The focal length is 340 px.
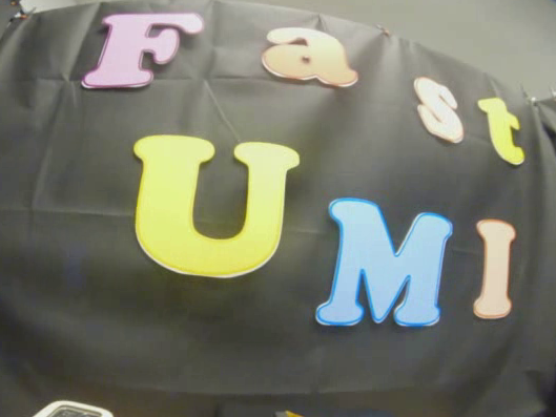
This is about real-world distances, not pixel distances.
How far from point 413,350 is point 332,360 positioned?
0.734 ft

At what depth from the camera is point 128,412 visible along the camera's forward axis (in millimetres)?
543

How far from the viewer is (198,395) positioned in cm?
58.6

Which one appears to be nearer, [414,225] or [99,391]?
[99,391]

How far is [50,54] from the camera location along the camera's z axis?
683 millimetres

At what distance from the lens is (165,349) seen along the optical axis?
594 mm

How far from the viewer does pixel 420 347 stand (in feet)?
2.377

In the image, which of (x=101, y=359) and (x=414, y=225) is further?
(x=414, y=225)

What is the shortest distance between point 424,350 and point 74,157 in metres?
0.979

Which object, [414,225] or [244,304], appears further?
[414,225]

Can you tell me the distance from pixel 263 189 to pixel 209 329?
34.8cm

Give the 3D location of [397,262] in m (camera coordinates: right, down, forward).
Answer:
(0.288, 0.128, 0.755)

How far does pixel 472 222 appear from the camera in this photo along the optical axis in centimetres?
83.9

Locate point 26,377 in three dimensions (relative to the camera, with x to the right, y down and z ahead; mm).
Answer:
(-545, 414, 497)

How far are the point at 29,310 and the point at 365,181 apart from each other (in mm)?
824

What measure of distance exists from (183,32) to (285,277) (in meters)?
0.776

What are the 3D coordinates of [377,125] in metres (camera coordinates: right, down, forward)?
(0.264, -0.247, 0.821)

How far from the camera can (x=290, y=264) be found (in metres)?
0.697

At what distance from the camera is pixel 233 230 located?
0.692m

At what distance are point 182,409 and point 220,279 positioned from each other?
0.336 metres

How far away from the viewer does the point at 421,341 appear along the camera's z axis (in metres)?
0.728
